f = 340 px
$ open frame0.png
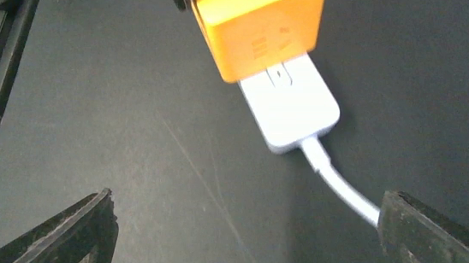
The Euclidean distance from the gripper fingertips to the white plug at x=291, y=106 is 9.5 centimetres.
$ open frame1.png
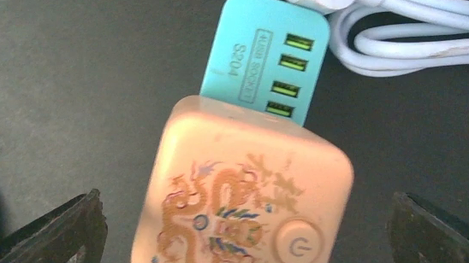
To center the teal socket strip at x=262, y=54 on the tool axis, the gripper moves 0.7 centimetres to the right and 2.3 centimetres up.
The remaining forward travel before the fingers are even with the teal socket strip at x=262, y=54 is 6.9 centimetres.
